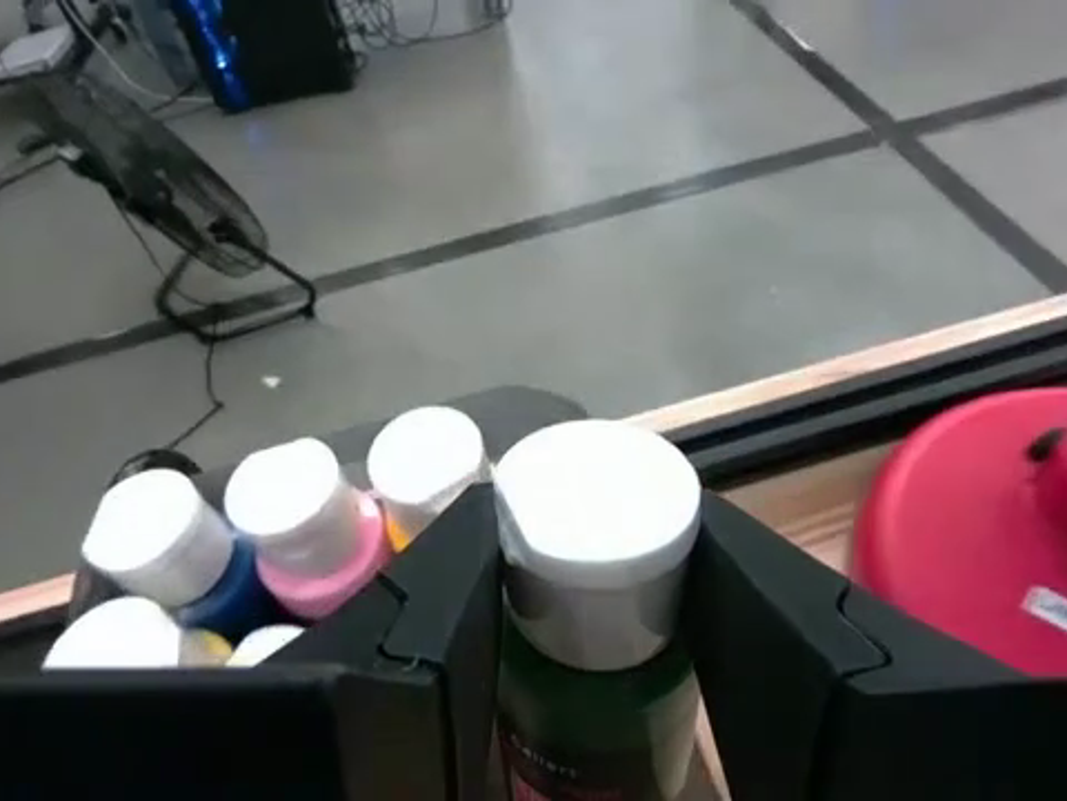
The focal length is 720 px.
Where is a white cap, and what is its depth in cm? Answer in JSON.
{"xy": [156, 544], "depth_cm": 15.8}
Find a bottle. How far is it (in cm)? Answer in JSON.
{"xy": [596, 481], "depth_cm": 8.9}
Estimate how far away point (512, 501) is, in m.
0.09
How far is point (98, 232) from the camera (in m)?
2.06
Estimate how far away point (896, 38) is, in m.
2.11
